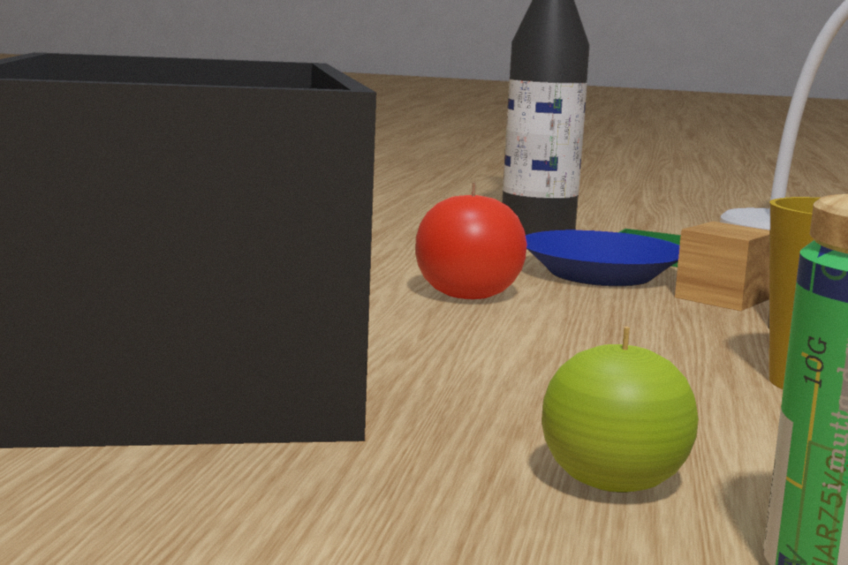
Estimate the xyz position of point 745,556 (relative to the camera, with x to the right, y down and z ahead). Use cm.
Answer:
(12.8, 11.0, 44.6)

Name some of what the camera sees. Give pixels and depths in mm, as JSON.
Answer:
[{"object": "plate", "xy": [602, 252], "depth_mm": 988}]

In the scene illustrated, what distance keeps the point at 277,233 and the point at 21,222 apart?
11.4cm

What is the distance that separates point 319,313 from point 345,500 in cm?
9.4

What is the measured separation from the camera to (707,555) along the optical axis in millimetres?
445

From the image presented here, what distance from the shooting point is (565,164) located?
1.083m

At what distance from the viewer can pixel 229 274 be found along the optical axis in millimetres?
519

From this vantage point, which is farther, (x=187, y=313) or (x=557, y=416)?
(x=187, y=313)

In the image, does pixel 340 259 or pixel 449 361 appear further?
pixel 449 361

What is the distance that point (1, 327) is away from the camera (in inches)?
19.99

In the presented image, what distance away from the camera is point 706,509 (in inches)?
19.22

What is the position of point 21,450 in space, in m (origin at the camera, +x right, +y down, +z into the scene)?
(-0.187, 0.078, 0.519)

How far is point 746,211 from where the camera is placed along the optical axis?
119.8 centimetres

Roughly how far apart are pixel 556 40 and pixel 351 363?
0.601m

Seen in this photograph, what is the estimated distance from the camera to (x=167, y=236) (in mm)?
510

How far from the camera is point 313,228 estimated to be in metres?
0.520

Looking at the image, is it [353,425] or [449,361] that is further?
[449,361]

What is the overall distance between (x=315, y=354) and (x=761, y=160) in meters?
1.477
